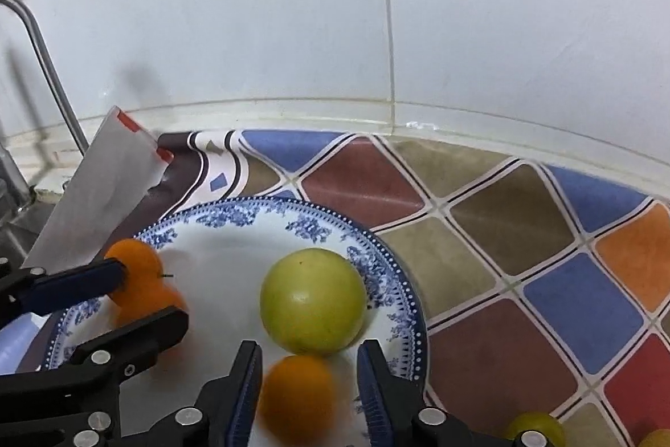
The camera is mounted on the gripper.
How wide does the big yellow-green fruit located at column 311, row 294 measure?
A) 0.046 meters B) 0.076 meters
A
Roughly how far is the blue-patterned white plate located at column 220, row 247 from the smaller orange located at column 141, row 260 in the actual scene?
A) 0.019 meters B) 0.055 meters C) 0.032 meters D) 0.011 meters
B
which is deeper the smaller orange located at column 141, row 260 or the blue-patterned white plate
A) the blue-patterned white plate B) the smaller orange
A
